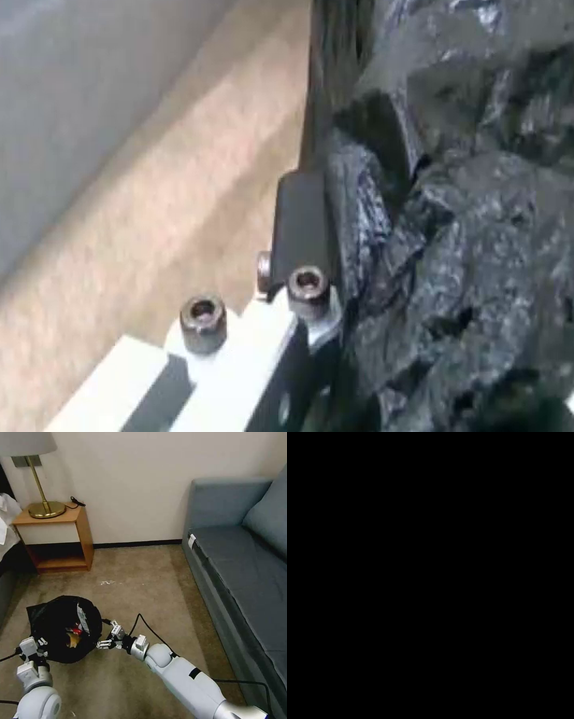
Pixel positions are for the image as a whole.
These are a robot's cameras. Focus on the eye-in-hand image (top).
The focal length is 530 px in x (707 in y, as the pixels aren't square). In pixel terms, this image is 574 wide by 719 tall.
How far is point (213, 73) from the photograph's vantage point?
736 millimetres

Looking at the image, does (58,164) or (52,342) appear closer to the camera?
(52,342)

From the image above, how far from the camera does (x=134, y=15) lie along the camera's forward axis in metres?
0.597

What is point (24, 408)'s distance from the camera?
0.434 metres

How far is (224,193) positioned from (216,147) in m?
0.068

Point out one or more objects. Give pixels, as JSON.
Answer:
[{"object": "crinkled black bag", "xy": [541, 116]}]

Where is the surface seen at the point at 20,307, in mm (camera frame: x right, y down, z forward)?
(-243, 61, 493)

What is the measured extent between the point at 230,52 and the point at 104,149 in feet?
0.814

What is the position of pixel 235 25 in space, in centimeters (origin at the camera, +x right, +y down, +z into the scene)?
(-8.1, -22.8, 82.1)

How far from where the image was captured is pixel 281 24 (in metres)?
0.825

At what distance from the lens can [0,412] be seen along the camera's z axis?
43.2 centimetres

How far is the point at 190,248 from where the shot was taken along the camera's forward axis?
1.775 ft

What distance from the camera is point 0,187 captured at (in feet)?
1.585

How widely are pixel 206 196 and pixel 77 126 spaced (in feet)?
0.477

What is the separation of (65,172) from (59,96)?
62 mm

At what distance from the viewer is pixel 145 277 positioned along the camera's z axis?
1.700ft
